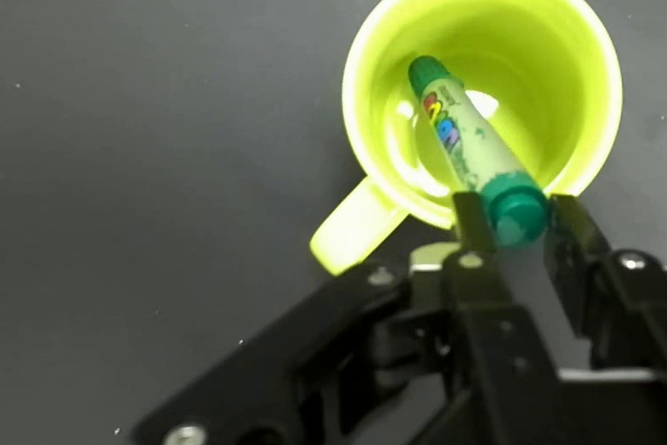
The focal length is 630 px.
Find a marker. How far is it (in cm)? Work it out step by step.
Pixel: (473, 139)
Opposite edges: (450, 163), (499, 135)
Size in pixels = √((499 − 450)² + (163 − 135)²) = 56 px
Physical size ≈ 1.8 cm
Depth = focal length × physical size / size in pixels = 630 × 1.8 / 56 = 20.2 cm
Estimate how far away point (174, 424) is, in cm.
8.4
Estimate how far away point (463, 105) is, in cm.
22.2
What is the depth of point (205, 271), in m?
0.290
